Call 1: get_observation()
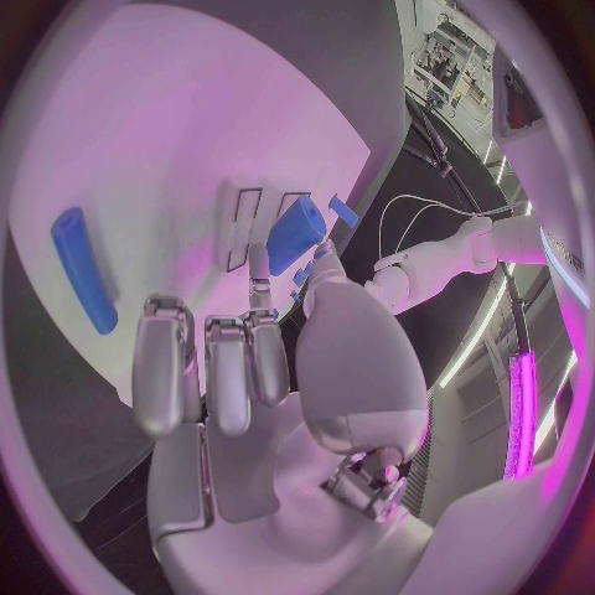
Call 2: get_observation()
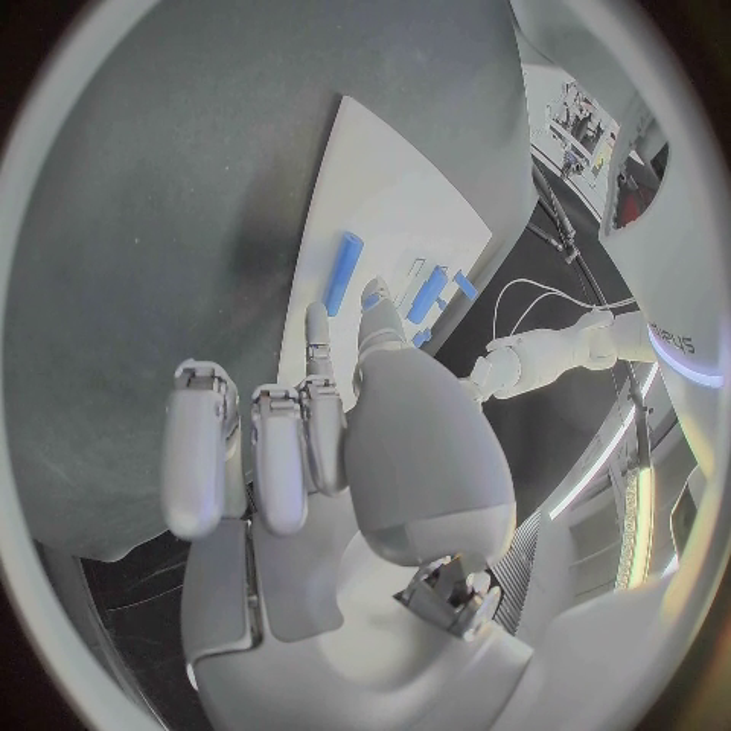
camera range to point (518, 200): 305 millimeters
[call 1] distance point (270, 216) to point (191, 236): 62 millimeters
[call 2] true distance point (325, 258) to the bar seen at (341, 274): 15 millimeters
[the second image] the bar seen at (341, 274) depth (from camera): 128 millimeters
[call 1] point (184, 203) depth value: 73 millimeters
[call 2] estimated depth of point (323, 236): 115 millimeters
